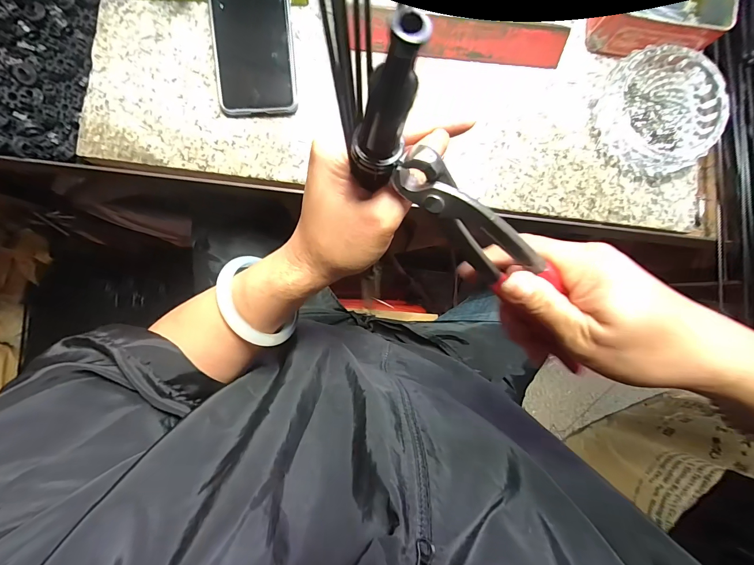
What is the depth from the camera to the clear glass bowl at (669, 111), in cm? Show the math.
Edges: (592, 111), (729, 111)
Real size parallel to the image plane ≈ 13.9 cm
Apparent size = 729 - 592 = 137 px
Focal length ≈ 340 px
Distance = focal length * real size / apparent size = 340 * 13.9 / 137 = 34.5 cm
